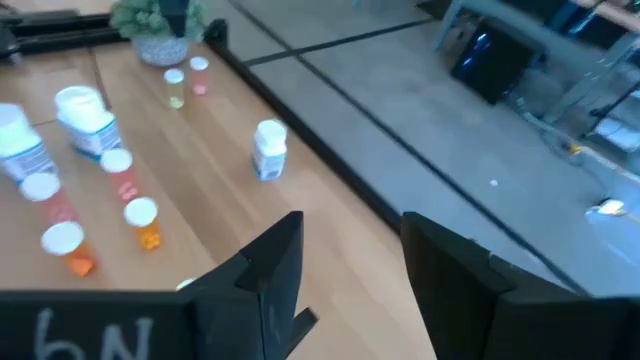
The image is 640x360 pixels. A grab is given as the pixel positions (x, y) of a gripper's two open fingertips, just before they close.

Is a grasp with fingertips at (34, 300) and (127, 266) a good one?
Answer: No

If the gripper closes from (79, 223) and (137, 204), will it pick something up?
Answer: No

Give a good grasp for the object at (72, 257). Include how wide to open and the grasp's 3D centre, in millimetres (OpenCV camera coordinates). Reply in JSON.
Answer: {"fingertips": [[43, 270], [102, 237]], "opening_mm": 49, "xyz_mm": [-222, 68, 287]}

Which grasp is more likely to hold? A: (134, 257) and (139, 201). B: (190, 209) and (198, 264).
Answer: A

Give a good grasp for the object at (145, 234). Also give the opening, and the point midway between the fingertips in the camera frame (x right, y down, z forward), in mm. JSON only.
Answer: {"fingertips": [[119, 235], [171, 219]], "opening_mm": 49, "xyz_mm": [-174, 49, 319]}

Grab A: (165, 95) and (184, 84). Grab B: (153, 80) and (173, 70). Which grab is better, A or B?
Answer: A

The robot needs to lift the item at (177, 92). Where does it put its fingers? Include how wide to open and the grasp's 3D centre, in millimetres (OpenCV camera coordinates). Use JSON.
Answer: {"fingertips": [[160, 90], [191, 90]], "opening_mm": 47, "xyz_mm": [-237, -144, 524]}

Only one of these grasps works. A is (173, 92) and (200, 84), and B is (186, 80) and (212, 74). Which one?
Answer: B

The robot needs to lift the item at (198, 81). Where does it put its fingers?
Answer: [[185, 76], [213, 77]]

